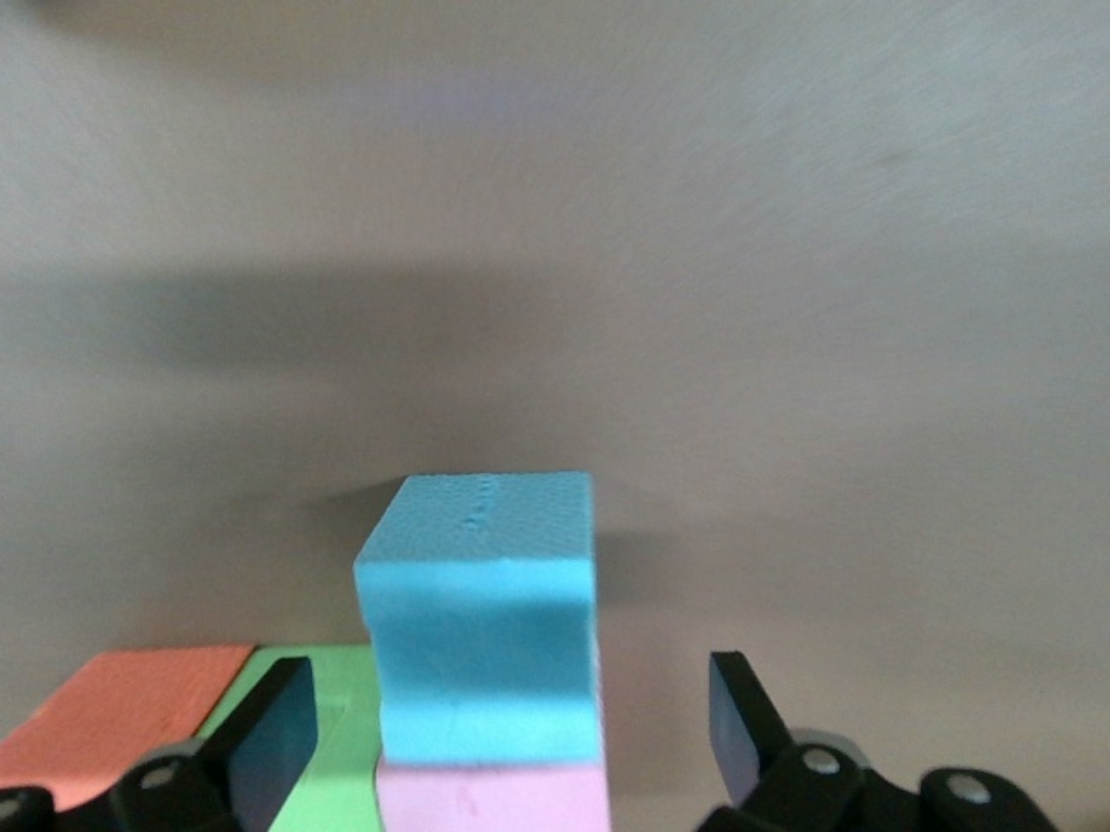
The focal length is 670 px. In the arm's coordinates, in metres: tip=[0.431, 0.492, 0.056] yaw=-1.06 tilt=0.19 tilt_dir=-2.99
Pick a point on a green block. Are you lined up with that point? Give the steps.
Green block: at (333, 798)
Spot straight below the gripper: (514, 662)
Offset right in the picture: about -0.049 m
Offset up in the picture: about -0.042 m
Picture right, in the arm's axes = (cos(yaw), sin(yaw)) = (cos(-1.06), sin(-1.06)) = (0.489, -0.872)
Picture up, in the arm's axes = (-sin(yaw), cos(yaw)) = (0.872, 0.489)
Move = offset right * picture right + offset up * picture up = -0.049 * (0.489, -0.872) + (-0.042) * (0.872, 0.489) = (-0.061, 0.022) m
Goal = tip + move = (0.431, 0.492) + (-0.061, 0.022) = (0.370, 0.514) m
Distance to move = sqrt((-0.061)^2 + 0.022^2) = 0.065 m
Lined up (within 0.02 m)? 0.065 >= 0.02, so no
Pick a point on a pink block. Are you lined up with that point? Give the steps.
Pink block: at (514, 798)
Spot straight below the gripper: (514, 662)
Offset right in the picture: about -0.001 m
Offset up in the picture: about -0.041 m
Picture right, in the arm's axes = (cos(yaw), sin(yaw)) = (cos(-1.06), sin(-1.06)) = (0.489, -0.872)
Picture up, in the arm's axes = (-sin(yaw), cos(yaw)) = (0.872, 0.489)
Move = offset right * picture right + offset up * picture up = -0.001 * (0.489, -0.872) + (-0.041) * (0.872, 0.489) = (-0.036, -0.019) m
Goal = tip + move = (0.431, 0.492) + (-0.036, -0.019) = (0.395, 0.473) m
Distance to move = sqrt((-0.036)^2 + (-0.019)^2) = 0.041 m
Lined up (within 0.02 m)? 0.041 >= 0.02, so no
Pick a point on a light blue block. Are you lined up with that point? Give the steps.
Light blue block: at (476, 564)
Spot straight below the gripper: (514, 662)
Offset right in the picture: about -0.008 m
Offset up in the picture: about 0.027 m
Picture right, in the arm's axes = (cos(yaw), sin(yaw)) = (cos(-1.06), sin(-1.06)) = (0.489, -0.872)
Picture up, in the arm's axes = (-sin(yaw), cos(yaw)) = (0.872, 0.489)
Move = offset right * picture right + offset up * picture up = -0.008 * (0.489, -0.872) + 0.027 * (0.872, 0.489) = (0.020, 0.020) m
Goal = tip + move = (0.431, 0.492) + (0.020, 0.020) = (0.451, 0.512) m
Distance to move = sqrt(0.020^2 + 0.020^2) = 0.028 m
Lined up (within 0.02 m)? 0.028 >= 0.02, so no
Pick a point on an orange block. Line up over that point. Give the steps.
Orange block: at (129, 702)
Spot straight below the gripper: (514, 662)
Offset right in the picture: about -0.130 m
Offset up in the picture: about -0.044 m
Picture right, in the arm's axes = (cos(yaw), sin(yaw)) = (cos(-1.06), sin(-1.06)) = (0.489, -0.872)
Picture up, in the arm's axes = (-sin(yaw), cos(yaw)) = (0.872, 0.489)
Move = offset right * picture right + offset up * picture up = -0.130 * (0.489, -0.872) + (-0.044) * (0.872, 0.489) = (-0.102, 0.092) m
Goal = tip + move = (0.431, 0.492) + (-0.102, 0.092) = (0.329, 0.584) m
Distance to move = sqrt((-0.102)^2 + 0.092^2) = 0.137 m
Lined up already (within 0.02 m)? 0.137 >= 0.02, so no
